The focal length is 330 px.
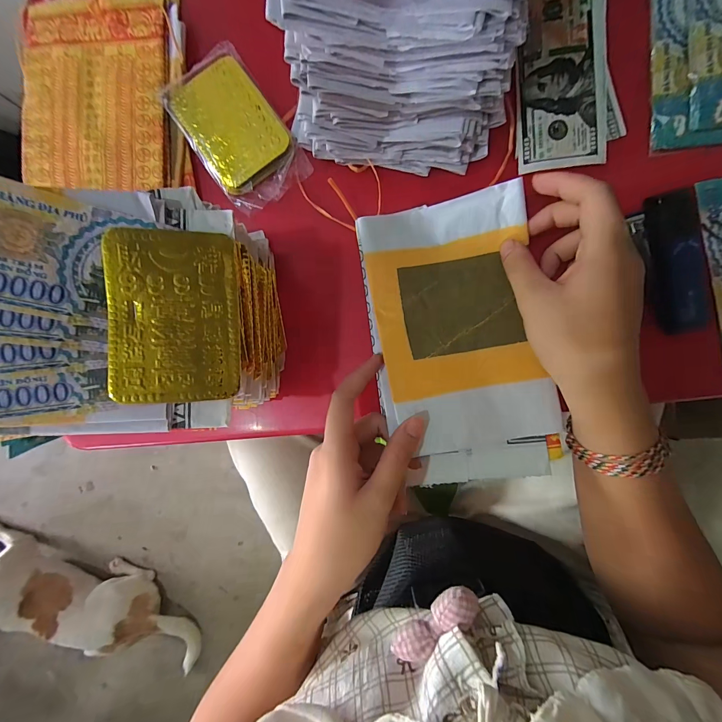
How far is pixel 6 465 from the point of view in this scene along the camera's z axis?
91.5cm

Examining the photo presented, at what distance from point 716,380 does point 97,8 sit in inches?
21.72

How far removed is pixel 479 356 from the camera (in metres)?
0.251

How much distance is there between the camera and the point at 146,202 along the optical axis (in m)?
0.175

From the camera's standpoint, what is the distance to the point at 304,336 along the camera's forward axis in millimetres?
280

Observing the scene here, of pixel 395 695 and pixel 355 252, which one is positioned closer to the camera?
pixel 395 695

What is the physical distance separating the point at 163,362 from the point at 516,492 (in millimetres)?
364

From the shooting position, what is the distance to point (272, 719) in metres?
0.181

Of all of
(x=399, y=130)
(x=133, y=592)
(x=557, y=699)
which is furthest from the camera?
(x=133, y=592)

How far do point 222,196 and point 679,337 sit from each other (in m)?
0.364

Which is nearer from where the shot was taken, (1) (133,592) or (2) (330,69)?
(2) (330,69)

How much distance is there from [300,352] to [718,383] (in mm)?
307

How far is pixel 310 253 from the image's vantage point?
0.281 m

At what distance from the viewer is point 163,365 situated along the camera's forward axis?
18.1cm

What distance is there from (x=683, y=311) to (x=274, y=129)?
0.334m

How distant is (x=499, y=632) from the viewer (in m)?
0.191

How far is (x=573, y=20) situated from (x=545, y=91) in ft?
0.172

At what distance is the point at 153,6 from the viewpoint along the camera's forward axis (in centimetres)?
27.8

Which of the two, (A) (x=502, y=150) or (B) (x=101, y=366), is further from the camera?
(A) (x=502, y=150)

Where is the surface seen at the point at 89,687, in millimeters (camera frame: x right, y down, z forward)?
(-713, 855, 870)

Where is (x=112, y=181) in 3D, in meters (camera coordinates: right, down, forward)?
(-0.213, -0.154, 0.285)

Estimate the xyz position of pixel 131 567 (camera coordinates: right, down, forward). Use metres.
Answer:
(-0.587, 0.527, 0.847)

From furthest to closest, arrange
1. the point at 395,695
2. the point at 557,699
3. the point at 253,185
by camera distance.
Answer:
the point at 253,185 > the point at 395,695 > the point at 557,699
